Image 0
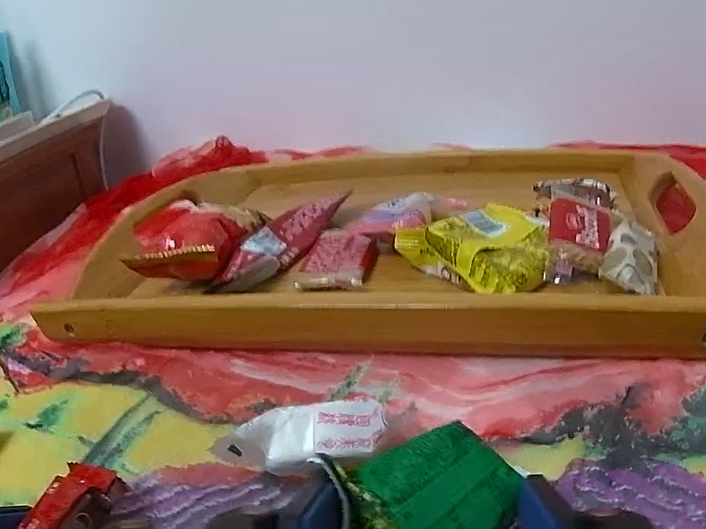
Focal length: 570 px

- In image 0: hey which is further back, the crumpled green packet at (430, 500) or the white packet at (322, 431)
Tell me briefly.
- Looks like the white packet.
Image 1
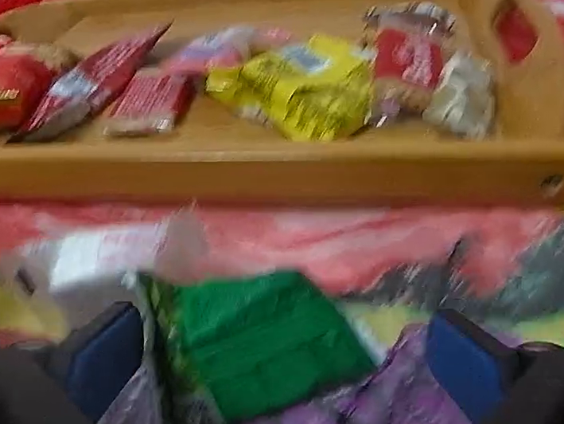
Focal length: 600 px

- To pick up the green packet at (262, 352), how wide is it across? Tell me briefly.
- Close to 51 millimetres.
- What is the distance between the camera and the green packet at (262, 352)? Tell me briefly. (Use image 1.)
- 149 millimetres or so.
